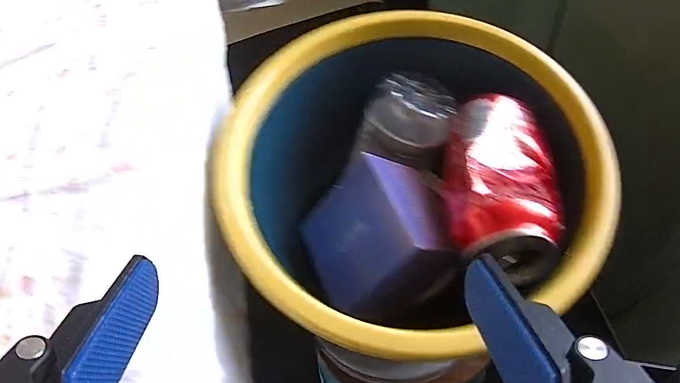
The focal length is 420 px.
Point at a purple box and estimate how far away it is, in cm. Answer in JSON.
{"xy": [382, 251], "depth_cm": 23.5}
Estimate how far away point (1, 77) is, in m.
0.257
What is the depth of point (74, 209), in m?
0.175
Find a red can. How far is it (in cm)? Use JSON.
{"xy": [501, 195], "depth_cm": 20.8}
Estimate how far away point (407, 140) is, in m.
0.288
